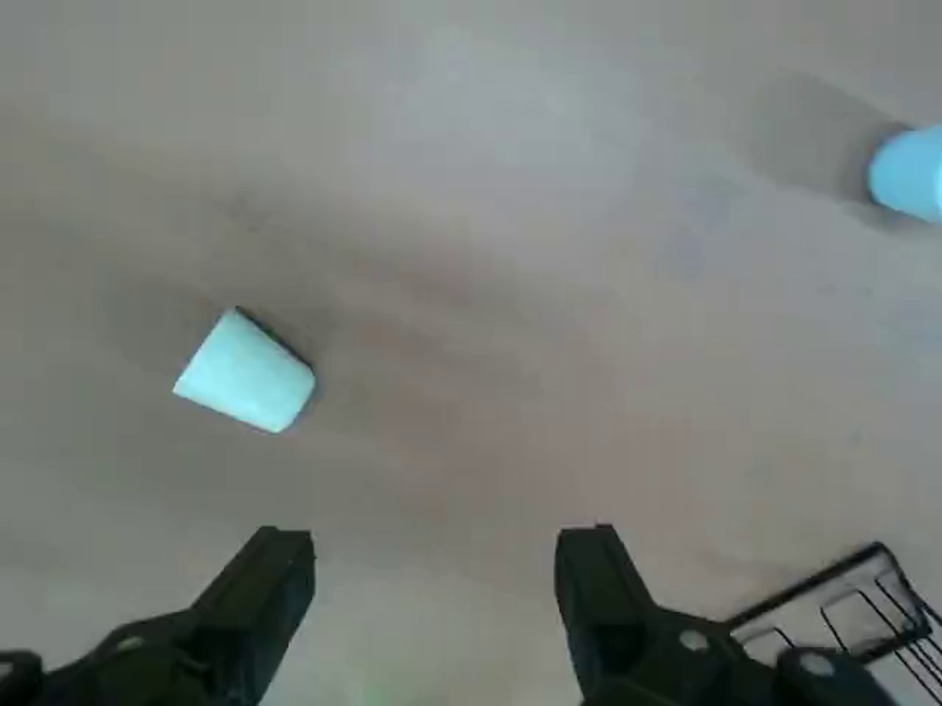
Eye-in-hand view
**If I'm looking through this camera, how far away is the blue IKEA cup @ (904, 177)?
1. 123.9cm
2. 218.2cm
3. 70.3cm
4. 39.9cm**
4

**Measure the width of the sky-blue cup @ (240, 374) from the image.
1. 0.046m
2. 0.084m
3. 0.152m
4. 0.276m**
2

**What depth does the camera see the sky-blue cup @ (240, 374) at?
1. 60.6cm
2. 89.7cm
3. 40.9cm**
3

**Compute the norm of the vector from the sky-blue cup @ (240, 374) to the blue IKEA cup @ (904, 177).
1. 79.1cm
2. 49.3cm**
2

